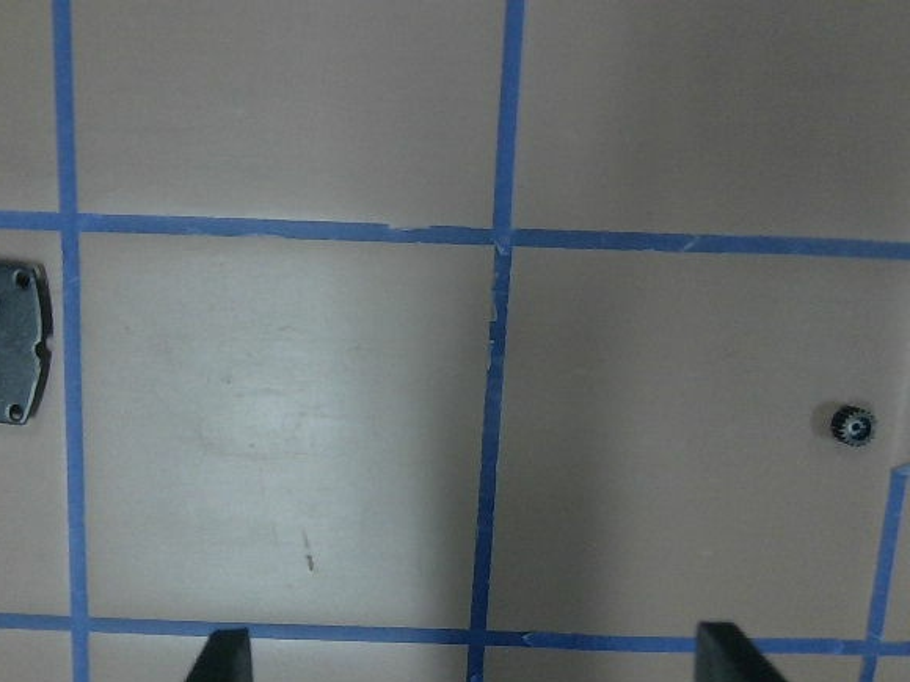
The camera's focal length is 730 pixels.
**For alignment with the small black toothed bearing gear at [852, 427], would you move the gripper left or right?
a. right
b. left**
a. right

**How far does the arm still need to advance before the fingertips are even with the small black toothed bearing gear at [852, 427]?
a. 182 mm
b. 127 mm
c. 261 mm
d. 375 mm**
c. 261 mm

